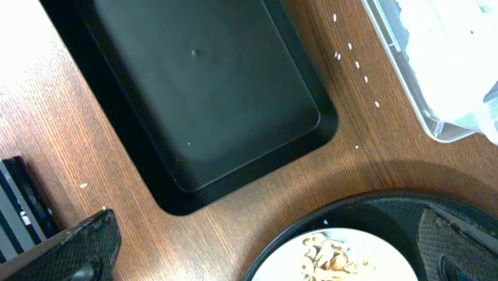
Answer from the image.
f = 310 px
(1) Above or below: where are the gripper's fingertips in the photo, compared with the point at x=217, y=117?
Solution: Below.
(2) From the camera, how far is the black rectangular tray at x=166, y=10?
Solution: 30.8 cm.
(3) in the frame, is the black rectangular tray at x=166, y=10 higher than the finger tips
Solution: Yes.
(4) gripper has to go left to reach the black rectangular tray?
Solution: Yes.
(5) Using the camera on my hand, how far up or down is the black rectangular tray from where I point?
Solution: Up: 3.1 cm.
